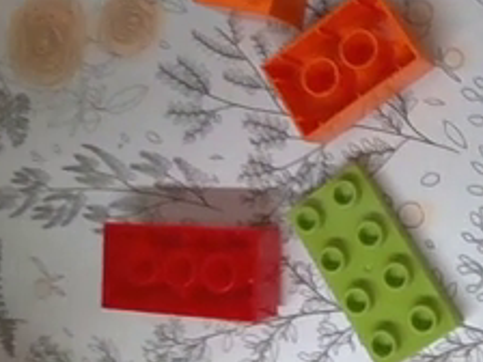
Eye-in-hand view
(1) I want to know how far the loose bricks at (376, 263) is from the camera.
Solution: roughly 0.280 metres
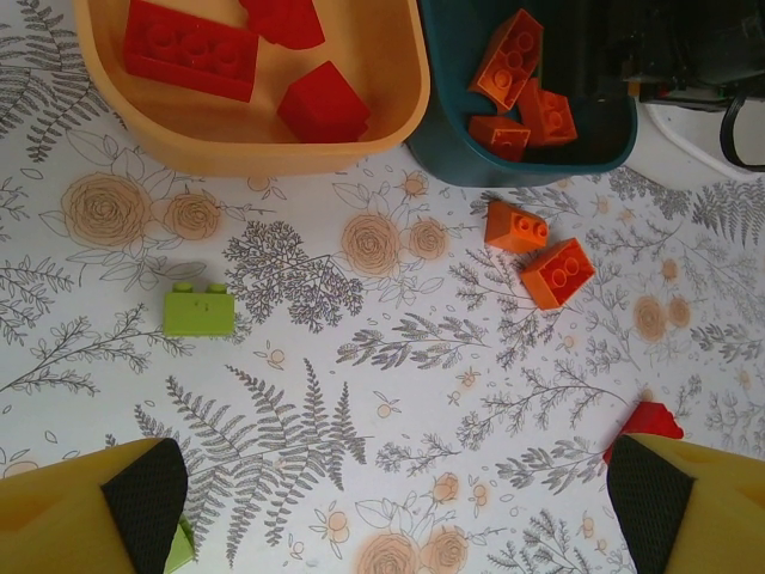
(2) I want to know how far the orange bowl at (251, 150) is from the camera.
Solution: roughly 0.206 metres
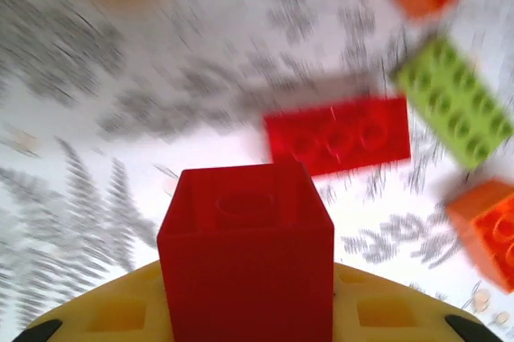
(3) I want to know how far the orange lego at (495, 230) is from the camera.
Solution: roughly 0.171 metres
